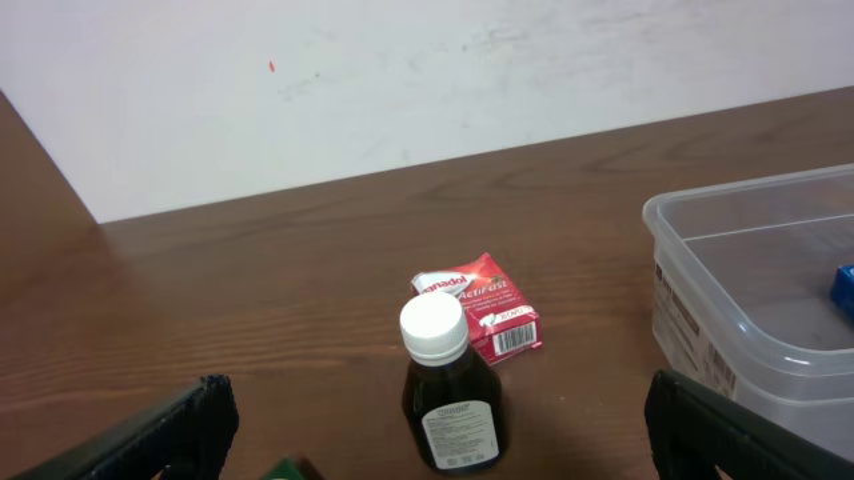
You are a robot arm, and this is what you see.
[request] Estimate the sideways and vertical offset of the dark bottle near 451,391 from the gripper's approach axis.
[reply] Right: 11 millimeters, down: 83 millimeters.
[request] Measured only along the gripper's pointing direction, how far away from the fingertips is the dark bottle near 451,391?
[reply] 83 millimeters.
